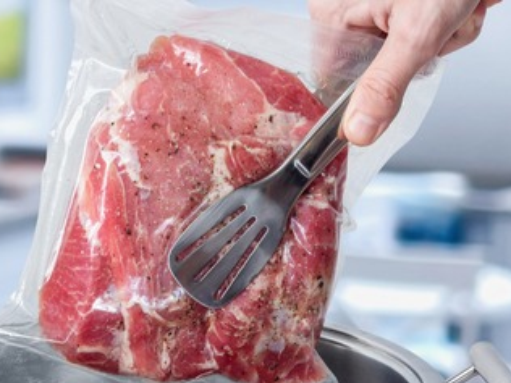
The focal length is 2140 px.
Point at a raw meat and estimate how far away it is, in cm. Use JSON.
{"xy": [159, 194], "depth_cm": 110.4}
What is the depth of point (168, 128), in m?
1.105
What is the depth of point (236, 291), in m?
1.114
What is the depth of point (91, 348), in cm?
113.4
